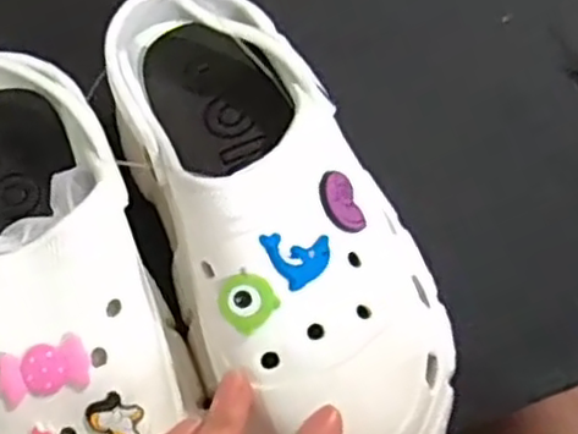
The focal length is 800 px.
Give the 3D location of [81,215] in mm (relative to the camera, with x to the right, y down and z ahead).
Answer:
(-83, -1, 314)

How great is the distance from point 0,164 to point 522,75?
293 millimetres

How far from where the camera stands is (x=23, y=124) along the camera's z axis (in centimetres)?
37.6

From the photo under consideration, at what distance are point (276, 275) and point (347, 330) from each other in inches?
1.54

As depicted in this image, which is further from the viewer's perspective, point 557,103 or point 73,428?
point 557,103

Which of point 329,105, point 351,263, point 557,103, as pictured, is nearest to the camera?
point 351,263

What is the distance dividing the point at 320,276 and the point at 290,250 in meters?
0.02

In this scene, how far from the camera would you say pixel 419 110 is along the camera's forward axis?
0.51 metres

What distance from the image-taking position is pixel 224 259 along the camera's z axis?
0.31 m

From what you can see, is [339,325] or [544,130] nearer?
[339,325]

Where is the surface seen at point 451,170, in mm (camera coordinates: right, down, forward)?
(99, -28, 504)

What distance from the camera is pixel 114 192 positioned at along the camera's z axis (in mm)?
329

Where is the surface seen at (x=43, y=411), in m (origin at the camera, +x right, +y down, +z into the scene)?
(-0.095, 0.075, 0.300)

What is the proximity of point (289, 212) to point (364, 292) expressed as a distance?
4.8cm

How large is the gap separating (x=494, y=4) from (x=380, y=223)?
0.646 ft

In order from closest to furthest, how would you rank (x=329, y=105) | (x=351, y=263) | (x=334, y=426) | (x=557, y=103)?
(x=334, y=426) → (x=351, y=263) → (x=329, y=105) → (x=557, y=103)

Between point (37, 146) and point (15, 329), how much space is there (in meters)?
0.11

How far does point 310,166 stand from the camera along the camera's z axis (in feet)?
1.08

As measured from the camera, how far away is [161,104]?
0.38 metres

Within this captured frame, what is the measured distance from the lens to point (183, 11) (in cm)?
37.0

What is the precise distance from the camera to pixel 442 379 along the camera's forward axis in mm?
342

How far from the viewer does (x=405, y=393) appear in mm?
327

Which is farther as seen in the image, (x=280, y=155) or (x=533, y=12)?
(x=533, y=12)
